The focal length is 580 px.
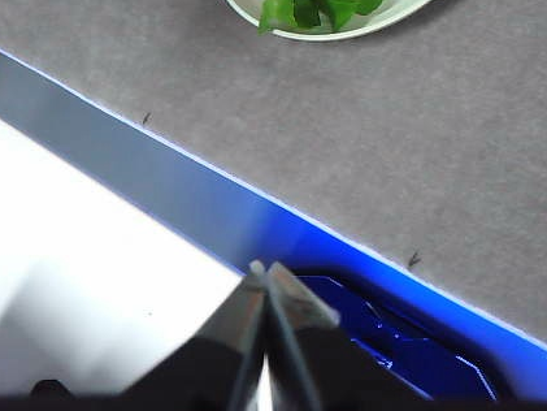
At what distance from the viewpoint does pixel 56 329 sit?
40.1cm

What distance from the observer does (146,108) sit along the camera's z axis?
0.424m

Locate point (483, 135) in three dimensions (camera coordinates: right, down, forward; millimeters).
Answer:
(119, -39, 330)

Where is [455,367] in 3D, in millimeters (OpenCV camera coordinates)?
(268, 238, 888)

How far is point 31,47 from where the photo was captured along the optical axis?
48.1 cm

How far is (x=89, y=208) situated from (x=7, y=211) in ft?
0.247

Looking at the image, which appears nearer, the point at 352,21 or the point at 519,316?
the point at 519,316

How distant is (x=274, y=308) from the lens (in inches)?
4.39

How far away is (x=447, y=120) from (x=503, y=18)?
0.223 ft

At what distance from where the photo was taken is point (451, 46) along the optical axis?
1.142 feet

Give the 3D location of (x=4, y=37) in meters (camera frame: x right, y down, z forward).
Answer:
(-0.231, -0.145, 0.496)

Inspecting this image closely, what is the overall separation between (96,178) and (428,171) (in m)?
0.237

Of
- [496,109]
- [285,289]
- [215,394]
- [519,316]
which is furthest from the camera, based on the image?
[496,109]

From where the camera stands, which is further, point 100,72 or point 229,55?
point 100,72

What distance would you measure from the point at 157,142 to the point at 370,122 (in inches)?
6.20

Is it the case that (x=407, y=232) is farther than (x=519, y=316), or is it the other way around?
(x=407, y=232)

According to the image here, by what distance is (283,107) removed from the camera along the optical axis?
0.383 m

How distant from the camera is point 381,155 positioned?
0.351 metres

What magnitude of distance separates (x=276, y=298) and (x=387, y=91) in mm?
267

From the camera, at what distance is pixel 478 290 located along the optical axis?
31.6 cm

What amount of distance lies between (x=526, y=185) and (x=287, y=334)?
0.256 m

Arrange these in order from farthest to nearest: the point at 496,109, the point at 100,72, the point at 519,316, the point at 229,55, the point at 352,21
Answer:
the point at 100,72
the point at 229,55
the point at 352,21
the point at 496,109
the point at 519,316

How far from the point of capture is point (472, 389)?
87.3cm
